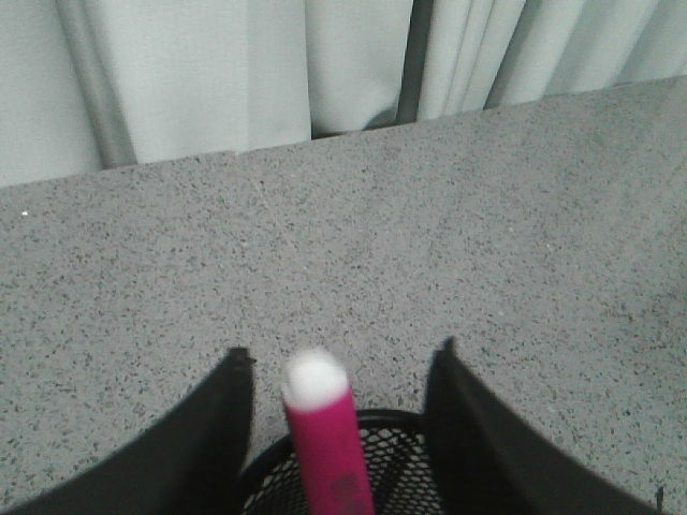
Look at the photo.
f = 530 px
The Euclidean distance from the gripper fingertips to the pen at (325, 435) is 1.0 cm.
